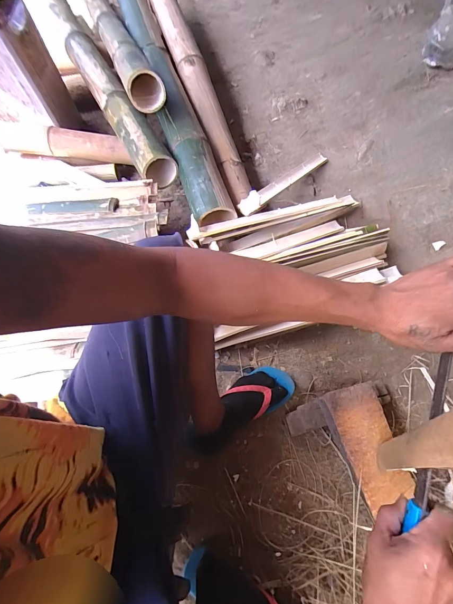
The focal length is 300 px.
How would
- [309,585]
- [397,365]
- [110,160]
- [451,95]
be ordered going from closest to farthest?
[309,585] → [397,365] → [110,160] → [451,95]

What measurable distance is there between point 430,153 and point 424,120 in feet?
0.659

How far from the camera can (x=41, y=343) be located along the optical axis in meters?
0.714

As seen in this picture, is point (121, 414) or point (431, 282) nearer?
point (431, 282)

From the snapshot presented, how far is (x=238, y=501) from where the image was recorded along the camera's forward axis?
615mm

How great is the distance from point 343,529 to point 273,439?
0.219m

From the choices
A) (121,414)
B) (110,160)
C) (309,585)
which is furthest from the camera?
(110,160)

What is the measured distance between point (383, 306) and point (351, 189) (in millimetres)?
815

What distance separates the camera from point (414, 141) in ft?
3.498

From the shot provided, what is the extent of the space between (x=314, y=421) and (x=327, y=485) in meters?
0.146

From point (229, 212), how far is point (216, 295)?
50.6cm

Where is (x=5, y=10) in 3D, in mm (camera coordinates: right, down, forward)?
(-603, -799, 948)

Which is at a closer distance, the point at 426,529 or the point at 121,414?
the point at 426,529

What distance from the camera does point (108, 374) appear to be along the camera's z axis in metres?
0.422

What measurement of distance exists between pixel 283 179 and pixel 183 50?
0.671 m

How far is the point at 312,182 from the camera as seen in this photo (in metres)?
1.008

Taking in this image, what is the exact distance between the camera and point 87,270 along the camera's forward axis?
242 mm

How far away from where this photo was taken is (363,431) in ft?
1.824

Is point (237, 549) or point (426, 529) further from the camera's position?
point (237, 549)

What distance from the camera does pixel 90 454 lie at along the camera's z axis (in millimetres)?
322

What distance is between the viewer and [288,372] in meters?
0.727

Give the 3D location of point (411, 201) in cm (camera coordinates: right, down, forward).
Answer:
(59.0, -31.4, 94.4)

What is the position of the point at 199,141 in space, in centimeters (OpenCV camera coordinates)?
(-6.7, -42.8, 85.6)
